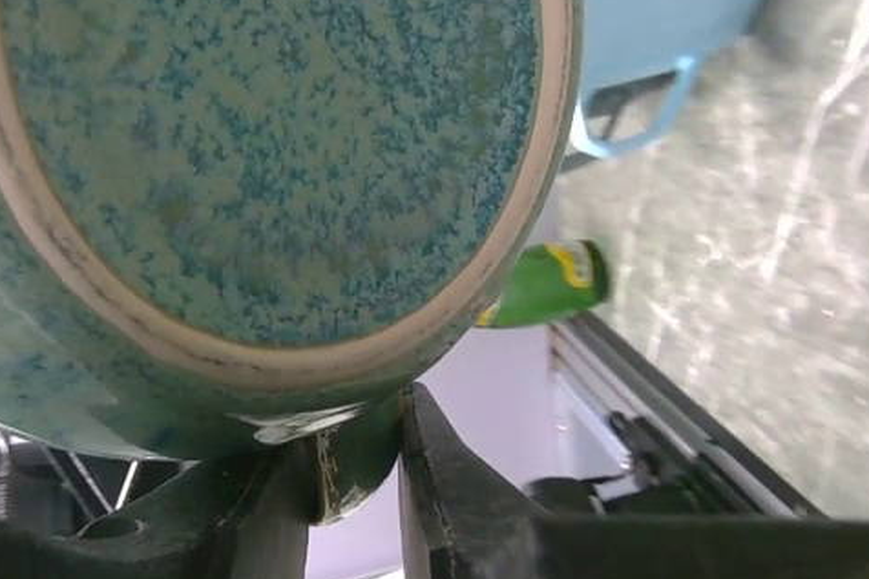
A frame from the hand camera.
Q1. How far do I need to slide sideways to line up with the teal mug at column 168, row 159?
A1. Left by 1.8 centimeters

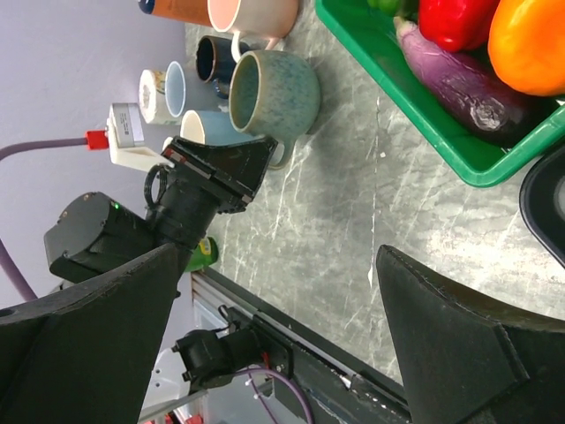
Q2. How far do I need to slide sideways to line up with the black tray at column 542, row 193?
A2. Right by 18.8 centimeters

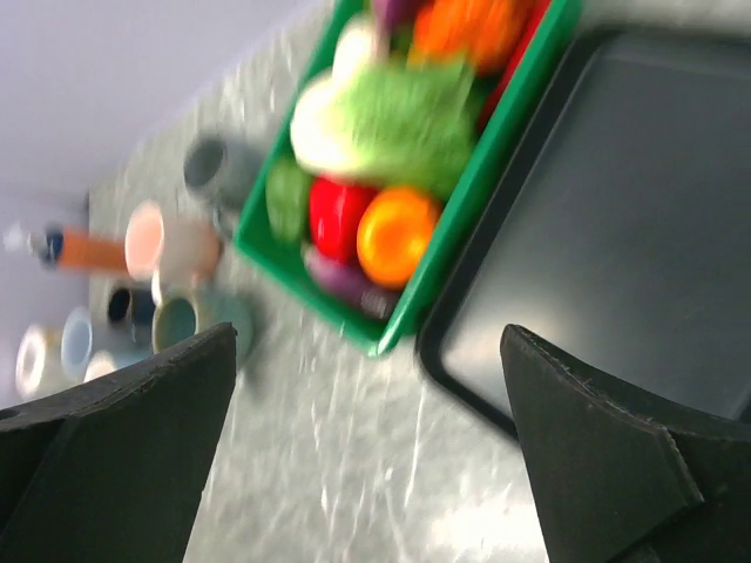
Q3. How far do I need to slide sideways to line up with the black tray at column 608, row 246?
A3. Right by 18.0 centimeters

